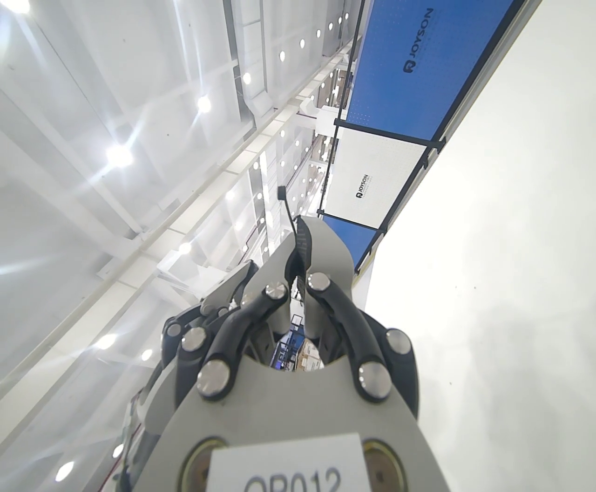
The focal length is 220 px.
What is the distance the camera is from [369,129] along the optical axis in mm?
2256

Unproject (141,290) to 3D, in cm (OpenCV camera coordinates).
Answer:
(-434.4, 147.4, 565.5)

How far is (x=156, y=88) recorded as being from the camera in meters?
5.439

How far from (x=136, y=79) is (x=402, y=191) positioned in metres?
6.631

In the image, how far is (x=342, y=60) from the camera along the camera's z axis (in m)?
11.099

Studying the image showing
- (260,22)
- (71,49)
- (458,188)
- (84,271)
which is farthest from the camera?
(260,22)

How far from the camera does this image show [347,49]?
36.928 feet

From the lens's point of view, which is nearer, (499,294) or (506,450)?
(506,450)

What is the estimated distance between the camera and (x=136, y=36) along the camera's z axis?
4.702m

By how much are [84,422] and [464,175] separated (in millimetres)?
9397

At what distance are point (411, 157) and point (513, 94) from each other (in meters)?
2.412

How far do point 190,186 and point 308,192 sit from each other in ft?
16.905

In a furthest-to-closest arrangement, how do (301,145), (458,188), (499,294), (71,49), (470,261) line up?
(301,145) → (71,49) → (458,188) → (470,261) → (499,294)

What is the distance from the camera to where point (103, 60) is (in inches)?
173.57

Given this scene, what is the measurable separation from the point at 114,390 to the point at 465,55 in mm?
9920

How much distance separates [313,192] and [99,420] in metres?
10.616

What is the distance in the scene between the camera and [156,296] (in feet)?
20.762

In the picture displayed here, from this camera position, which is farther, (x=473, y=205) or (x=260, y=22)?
(x=260, y=22)

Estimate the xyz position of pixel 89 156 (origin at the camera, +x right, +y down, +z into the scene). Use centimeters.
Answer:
(-486.4, -183.8, 472.1)

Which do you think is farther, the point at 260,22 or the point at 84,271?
the point at 260,22

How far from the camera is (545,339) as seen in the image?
0.131m

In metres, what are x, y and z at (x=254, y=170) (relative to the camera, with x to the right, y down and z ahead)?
(-1.889, -2.719, 8.633)

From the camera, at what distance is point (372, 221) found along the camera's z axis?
3089 millimetres
